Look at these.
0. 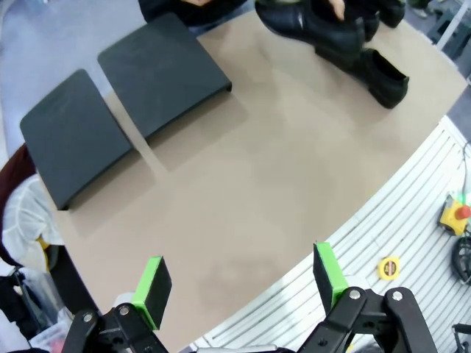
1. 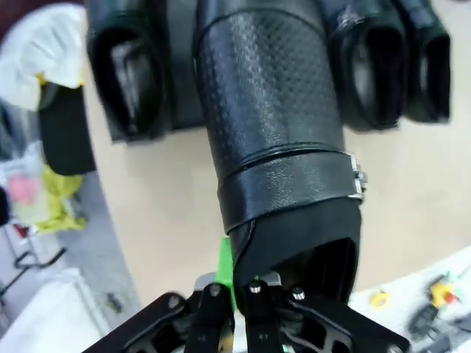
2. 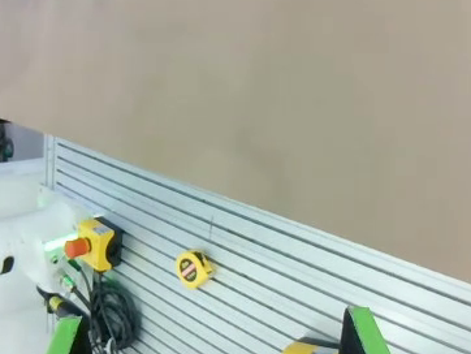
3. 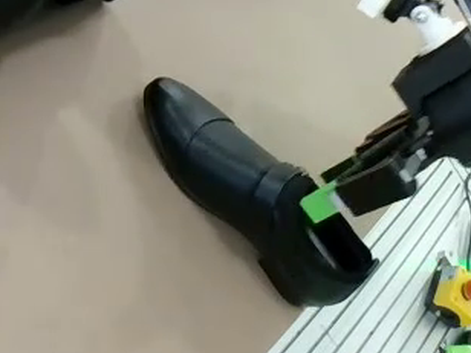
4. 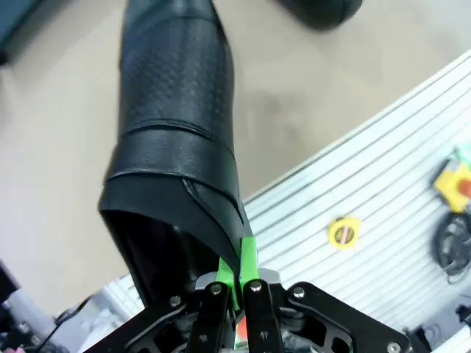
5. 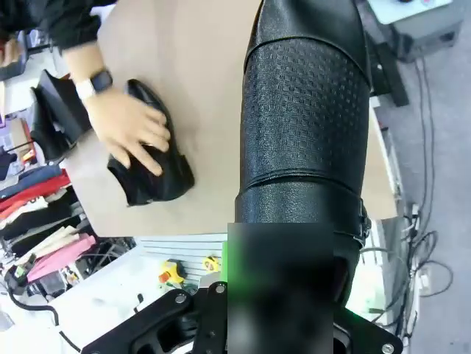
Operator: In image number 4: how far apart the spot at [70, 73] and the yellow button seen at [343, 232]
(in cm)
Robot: 50.3 centimeters
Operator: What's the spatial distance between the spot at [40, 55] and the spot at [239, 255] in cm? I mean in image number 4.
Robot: 38.5 centimeters
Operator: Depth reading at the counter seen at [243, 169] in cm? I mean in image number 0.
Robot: 54.0 centimeters
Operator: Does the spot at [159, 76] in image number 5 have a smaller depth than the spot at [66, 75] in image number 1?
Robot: Yes
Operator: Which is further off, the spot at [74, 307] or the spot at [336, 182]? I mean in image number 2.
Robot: The spot at [74, 307]
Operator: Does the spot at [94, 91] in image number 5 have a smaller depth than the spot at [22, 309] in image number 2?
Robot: Yes
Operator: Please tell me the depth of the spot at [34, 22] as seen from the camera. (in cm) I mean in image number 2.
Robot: 74.2 centimeters
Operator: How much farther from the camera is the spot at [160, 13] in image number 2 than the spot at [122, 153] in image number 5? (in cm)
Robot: 10.5 centimeters
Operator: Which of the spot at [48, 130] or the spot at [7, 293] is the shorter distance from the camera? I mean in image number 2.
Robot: The spot at [48, 130]
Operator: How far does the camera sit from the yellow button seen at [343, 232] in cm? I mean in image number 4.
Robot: 45.2 centimeters
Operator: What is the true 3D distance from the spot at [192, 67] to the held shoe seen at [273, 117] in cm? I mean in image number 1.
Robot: 22.3 centimeters
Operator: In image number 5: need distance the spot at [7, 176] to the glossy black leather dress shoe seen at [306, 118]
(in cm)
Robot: 252.1 centimeters
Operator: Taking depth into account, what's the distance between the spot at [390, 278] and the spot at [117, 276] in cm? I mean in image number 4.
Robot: 54.2 centimeters
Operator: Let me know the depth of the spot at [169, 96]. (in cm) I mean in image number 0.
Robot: 51.4 centimeters
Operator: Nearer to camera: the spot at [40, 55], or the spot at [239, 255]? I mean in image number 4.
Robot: The spot at [239, 255]
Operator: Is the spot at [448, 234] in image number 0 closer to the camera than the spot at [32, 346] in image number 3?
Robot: No
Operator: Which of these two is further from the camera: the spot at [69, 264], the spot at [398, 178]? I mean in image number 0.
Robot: The spot at [69, 264]
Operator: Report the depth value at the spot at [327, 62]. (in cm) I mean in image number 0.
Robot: 61.0 centimeters
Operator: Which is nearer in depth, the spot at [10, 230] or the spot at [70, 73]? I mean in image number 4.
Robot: The spot at [70, 73]
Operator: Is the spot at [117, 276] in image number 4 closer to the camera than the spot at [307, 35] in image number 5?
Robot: No
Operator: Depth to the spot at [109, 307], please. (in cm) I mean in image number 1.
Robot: 148.8 centimeters
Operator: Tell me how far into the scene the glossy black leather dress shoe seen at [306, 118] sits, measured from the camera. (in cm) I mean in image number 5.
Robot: 11.4 centimeters
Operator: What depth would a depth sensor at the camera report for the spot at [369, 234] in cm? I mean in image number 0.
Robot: 62.1 centimeters
